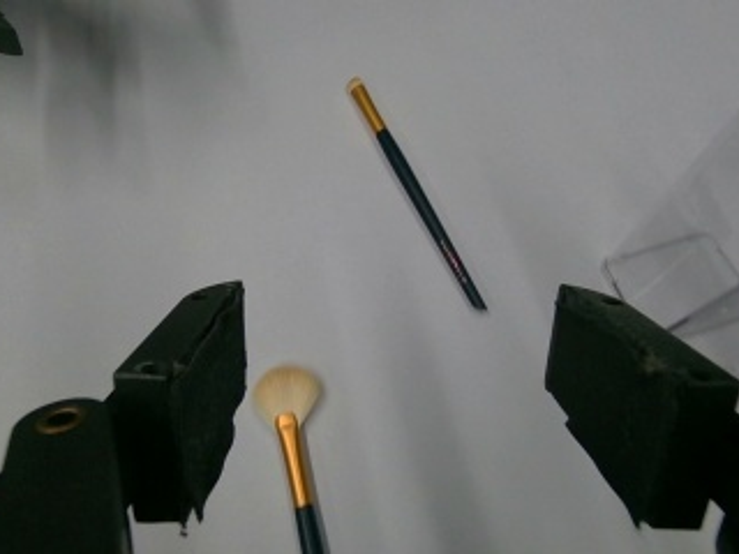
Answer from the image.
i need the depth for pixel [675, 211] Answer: 18.8 cm
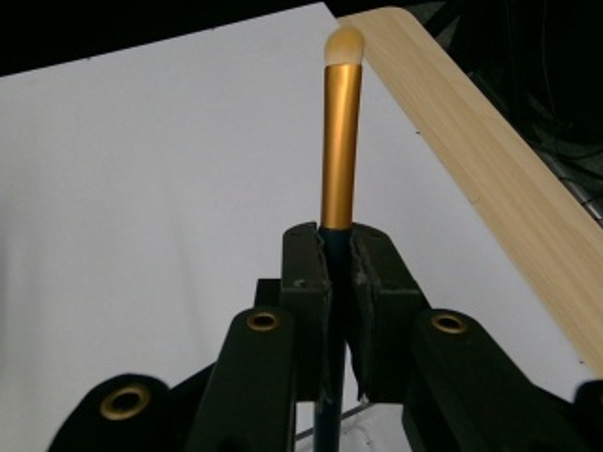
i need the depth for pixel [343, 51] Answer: 8.6 cm
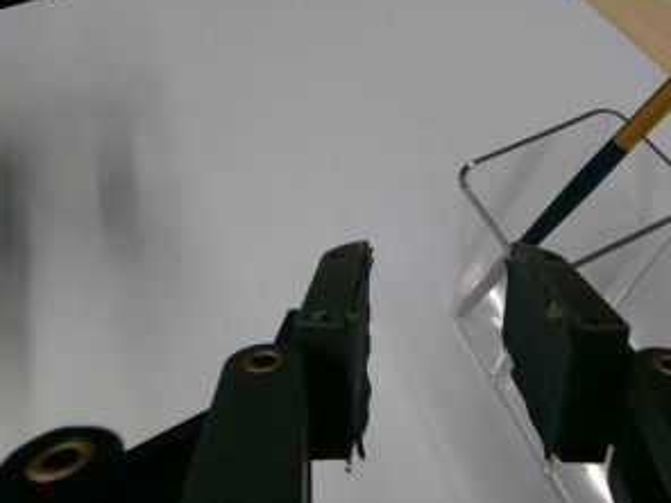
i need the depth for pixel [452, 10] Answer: 35.1 cm
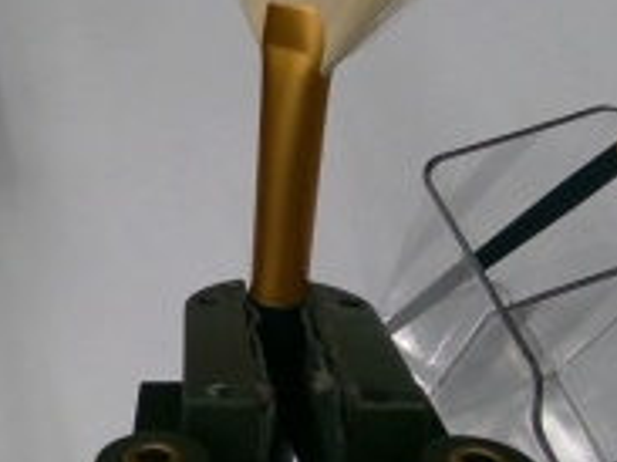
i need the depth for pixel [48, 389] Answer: 26.0 cm
